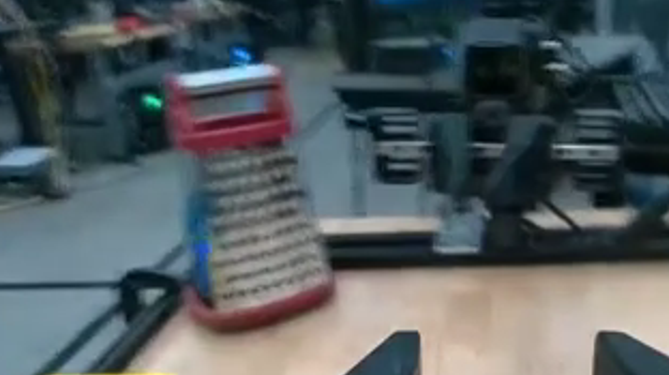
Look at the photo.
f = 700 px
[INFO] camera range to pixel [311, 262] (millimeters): 737
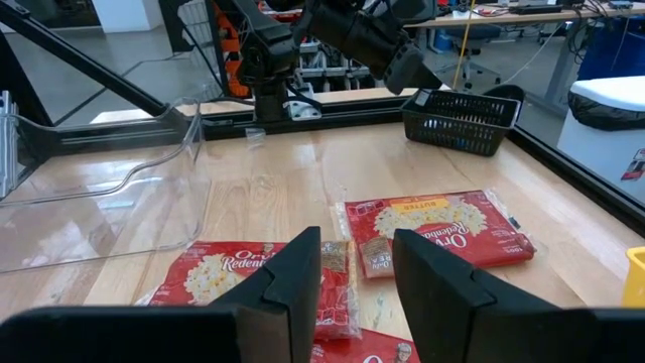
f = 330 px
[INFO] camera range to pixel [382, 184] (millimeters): 420
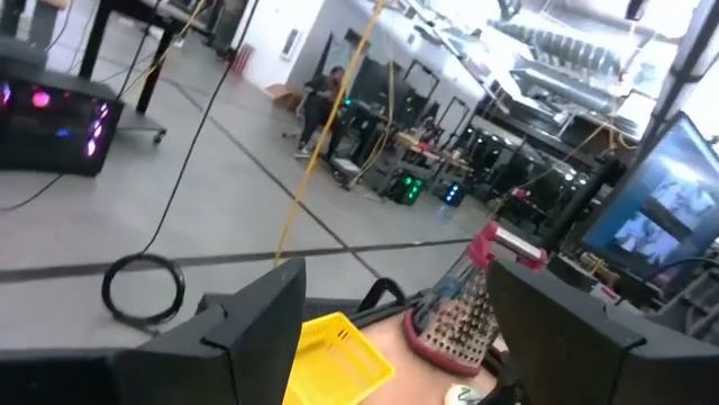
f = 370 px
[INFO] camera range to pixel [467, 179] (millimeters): 5204
